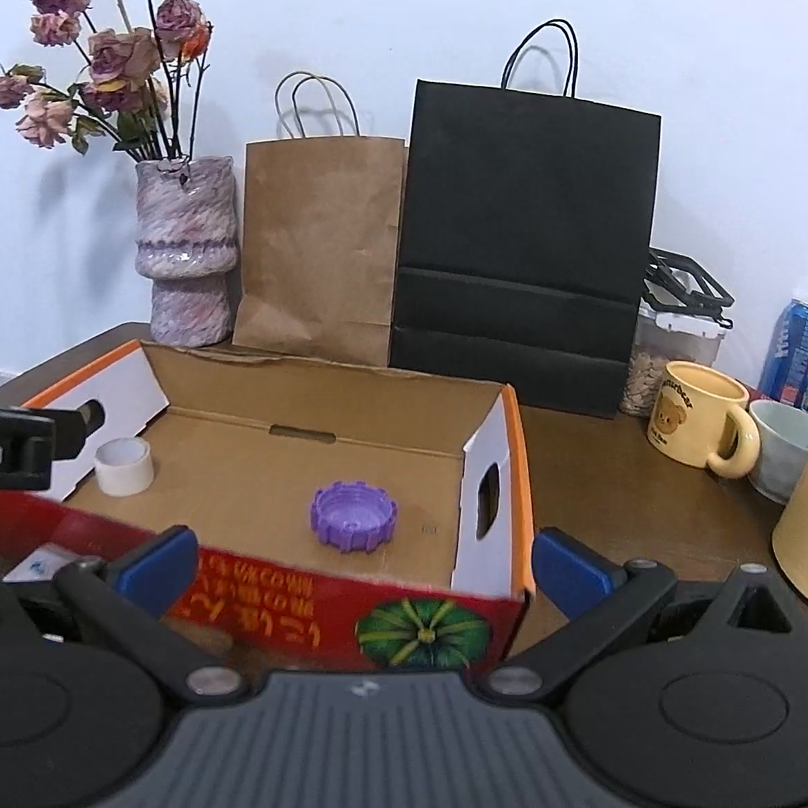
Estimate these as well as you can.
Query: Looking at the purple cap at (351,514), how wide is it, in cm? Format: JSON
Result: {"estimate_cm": 5.3}
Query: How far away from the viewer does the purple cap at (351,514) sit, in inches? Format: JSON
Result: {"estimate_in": 12.5}
